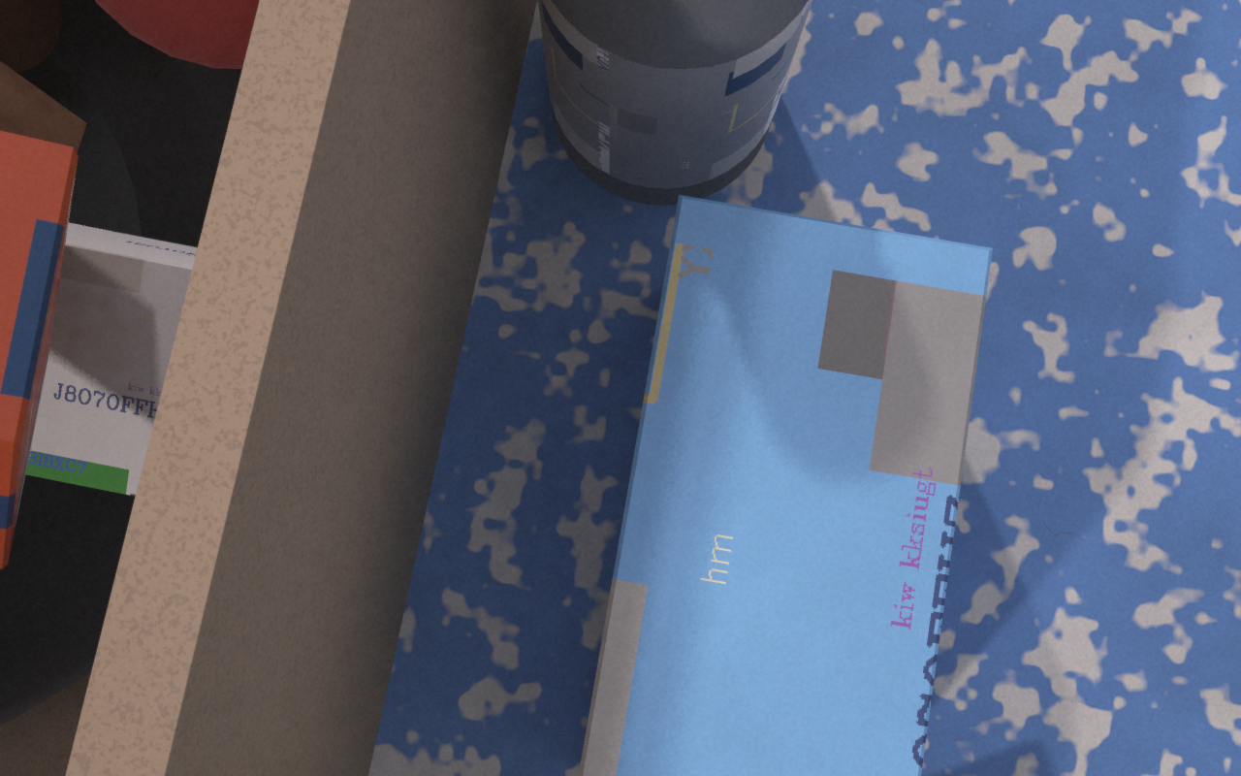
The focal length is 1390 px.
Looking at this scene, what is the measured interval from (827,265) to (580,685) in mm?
127

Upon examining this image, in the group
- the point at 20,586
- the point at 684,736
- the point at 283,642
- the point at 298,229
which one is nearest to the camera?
the point at 298,229

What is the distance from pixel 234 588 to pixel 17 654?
0.161 metres

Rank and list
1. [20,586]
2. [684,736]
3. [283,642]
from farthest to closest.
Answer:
[20,586], [684,736], [283,642]

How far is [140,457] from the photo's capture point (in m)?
0.279

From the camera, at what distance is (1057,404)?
1.142 feet

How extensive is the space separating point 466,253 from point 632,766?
0.426 feet

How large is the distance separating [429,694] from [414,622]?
18mm

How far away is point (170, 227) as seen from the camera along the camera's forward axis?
344 mm

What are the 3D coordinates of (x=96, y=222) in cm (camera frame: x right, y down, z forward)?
(-13.1, -4.1, 34.6)

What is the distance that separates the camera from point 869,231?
0.893ft

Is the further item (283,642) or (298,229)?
(283,642)

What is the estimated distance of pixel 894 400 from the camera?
0.267 m

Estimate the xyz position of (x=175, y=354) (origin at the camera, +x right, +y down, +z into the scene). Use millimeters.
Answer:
(-57, -4, 176)

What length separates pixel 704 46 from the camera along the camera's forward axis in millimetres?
254

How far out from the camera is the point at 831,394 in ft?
0.876

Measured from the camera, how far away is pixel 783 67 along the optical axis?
29.6 cm

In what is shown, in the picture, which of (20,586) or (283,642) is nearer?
(283,642)

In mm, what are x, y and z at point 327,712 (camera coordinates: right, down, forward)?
(-56, 62, 265)

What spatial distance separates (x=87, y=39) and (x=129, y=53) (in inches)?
0.49

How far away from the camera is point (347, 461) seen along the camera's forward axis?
239mm

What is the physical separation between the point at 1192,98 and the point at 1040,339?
0.076 m

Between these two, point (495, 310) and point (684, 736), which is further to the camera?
point (495, 310)
